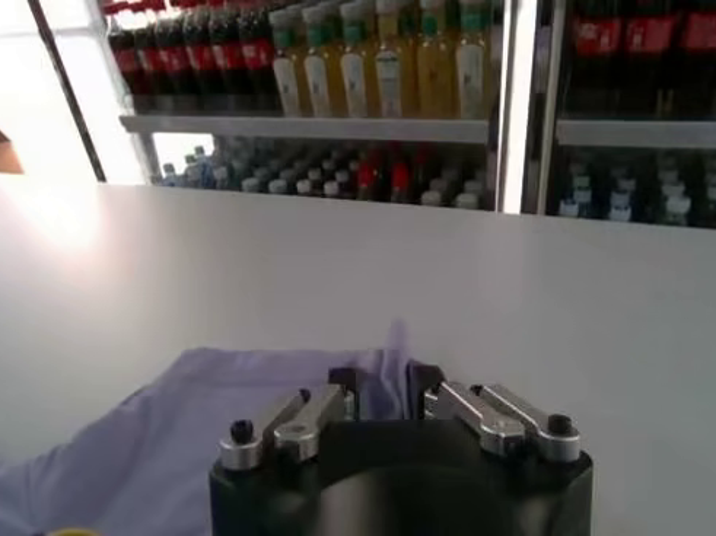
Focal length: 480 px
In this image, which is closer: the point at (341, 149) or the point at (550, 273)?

point at (550, 273)

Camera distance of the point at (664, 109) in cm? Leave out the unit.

72.4

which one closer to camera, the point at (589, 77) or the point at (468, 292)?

point at (468, 292)

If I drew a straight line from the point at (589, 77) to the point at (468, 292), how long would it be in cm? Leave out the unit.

61.8

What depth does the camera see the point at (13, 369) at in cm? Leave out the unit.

27.2

